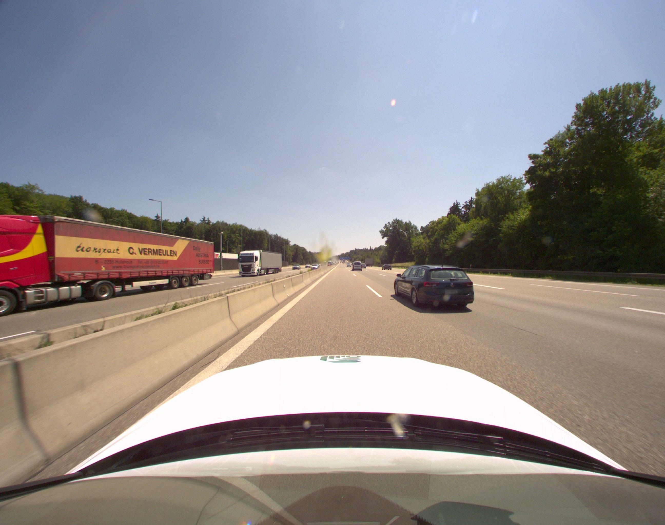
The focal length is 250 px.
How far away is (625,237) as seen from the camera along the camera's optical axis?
73.0 feet

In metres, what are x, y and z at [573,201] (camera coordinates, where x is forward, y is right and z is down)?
(26.26, 24.98, -6.19)

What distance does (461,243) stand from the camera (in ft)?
160

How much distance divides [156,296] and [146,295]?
5.49 feet

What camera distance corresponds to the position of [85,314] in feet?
29.7

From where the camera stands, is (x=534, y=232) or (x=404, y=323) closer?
(x=404, y=323)

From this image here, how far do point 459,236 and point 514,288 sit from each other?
3657cm

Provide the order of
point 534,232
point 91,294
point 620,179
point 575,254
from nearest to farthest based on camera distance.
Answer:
point 91,294
point 620,179
point 575,254
point 534,232

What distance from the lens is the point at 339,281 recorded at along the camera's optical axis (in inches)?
809

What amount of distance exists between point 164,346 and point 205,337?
0.93 metres

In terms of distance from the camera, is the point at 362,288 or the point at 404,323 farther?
the point at 362,288

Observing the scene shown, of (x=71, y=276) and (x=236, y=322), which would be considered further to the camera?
(x=71, y=276)

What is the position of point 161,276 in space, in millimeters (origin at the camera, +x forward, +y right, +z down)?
(17754, -12515, 1125)

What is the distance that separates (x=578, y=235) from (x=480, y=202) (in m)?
48.0

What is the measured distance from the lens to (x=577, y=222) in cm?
2581

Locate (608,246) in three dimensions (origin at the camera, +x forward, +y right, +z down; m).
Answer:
(23.05, 25.13, -1.34)

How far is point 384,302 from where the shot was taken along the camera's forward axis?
30.8 feet

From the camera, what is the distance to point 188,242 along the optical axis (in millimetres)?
20559

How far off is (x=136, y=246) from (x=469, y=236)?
49.1m

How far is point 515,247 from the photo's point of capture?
34.9 m

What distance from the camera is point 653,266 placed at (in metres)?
19.4

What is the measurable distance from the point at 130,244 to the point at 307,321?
14.6 metres

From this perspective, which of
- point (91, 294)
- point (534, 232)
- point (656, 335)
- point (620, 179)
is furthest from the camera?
point (534, 232)
